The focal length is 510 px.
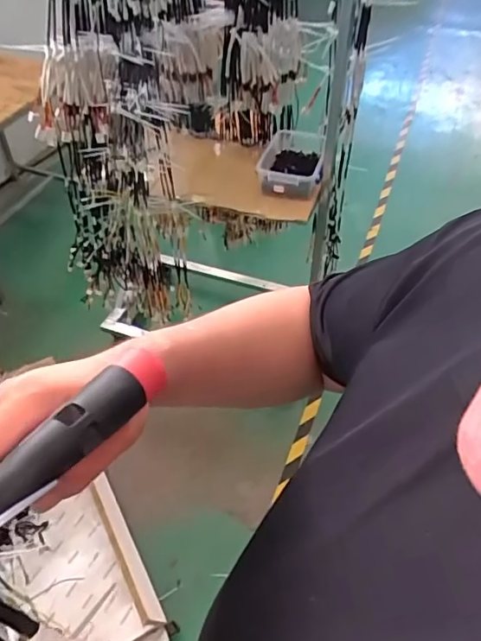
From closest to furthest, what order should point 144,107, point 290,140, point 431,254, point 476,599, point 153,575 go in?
1. point 476,599
2. point 431,254
3. point 144,107
4. point 153,575
5. point 290,140

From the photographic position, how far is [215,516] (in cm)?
158.6

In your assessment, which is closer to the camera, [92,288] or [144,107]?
[144,107]

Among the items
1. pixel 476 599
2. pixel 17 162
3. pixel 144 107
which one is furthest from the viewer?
pixel 17 162

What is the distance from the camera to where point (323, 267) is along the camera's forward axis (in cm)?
180.0

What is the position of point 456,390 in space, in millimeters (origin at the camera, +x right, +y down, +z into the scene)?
(109, 35, 259)

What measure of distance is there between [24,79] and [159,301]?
1.13 m

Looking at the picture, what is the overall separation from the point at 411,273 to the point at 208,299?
1833 millimetres

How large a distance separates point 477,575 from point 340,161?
141.2 cm

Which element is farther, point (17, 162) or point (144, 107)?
point (17, 162)

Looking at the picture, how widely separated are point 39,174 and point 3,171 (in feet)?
0.58

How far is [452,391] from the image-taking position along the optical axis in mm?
261

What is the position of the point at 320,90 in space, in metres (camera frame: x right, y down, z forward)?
(0.231, -0.667, 1.485)

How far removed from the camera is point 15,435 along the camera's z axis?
0.29 m

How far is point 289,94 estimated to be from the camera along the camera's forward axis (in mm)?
1568

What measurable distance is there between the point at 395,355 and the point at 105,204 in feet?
4.17

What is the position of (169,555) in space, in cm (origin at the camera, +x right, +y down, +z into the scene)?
(-20.0, 66.7, 145.4)

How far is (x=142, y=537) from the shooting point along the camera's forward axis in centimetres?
144.9

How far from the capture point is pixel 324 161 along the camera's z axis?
1.46m

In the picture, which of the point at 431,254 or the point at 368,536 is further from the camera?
the point at 431,254

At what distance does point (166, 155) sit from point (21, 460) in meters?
1.22

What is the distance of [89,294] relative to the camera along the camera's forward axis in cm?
162.2

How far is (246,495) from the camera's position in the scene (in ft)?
5.32
